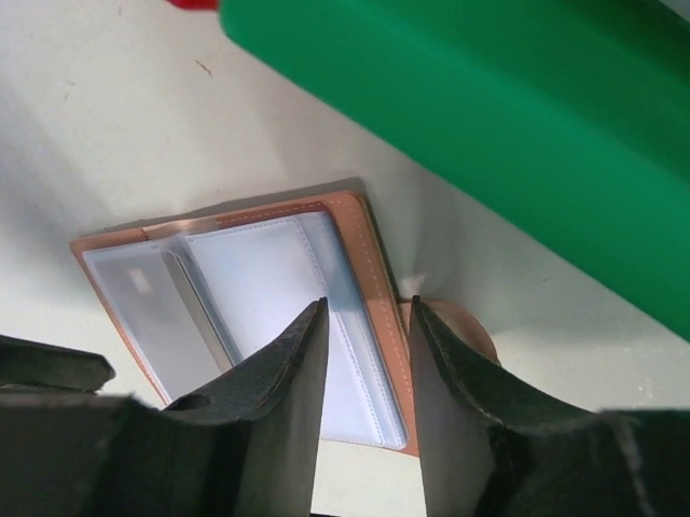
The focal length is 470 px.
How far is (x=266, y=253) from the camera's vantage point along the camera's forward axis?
6.51 inches

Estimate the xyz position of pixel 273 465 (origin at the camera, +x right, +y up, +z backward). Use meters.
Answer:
(-0.010, -0.029, -0.066)

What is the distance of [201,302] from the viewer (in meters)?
0.196

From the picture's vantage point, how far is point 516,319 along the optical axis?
0.458 feet

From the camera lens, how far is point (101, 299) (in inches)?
9.49

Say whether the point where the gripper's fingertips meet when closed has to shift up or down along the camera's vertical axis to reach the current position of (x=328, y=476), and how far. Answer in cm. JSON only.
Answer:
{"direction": "down", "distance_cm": 9.1}

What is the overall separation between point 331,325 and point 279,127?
0.228 ft

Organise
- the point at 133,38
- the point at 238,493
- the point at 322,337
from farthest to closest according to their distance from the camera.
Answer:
the point at 133,38 → the point at 322,337 → the point at 238,493

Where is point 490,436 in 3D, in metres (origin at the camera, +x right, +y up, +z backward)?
(0.016, -0.020, -0.051)

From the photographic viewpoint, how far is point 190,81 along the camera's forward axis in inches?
6.06

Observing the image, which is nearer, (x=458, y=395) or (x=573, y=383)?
(x=458, y=395)

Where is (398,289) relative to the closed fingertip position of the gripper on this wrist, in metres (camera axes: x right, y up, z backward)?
(0.011, 0.007, -0.006)

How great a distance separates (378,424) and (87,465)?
163 millimetres

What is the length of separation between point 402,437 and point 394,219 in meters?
0.093

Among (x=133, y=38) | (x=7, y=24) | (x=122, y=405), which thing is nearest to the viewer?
(x=122, y=405)

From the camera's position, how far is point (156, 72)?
0.521 ft

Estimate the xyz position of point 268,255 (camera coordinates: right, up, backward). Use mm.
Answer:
(-26, 1, -166)

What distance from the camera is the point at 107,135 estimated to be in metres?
0.184

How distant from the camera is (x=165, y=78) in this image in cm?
15.8

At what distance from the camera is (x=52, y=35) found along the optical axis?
0.173 meters

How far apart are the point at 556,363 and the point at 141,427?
0.439 ft

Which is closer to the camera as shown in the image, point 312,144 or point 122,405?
point 122,405

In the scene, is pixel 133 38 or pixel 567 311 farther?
pixel 133 38

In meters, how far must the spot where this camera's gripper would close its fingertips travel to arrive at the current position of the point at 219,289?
0.067

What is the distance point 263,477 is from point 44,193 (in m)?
0.215

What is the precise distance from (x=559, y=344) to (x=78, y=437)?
0.439 ft

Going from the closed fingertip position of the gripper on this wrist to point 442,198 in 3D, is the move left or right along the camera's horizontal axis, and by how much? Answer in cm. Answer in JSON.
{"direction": "right", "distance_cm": 2.1}
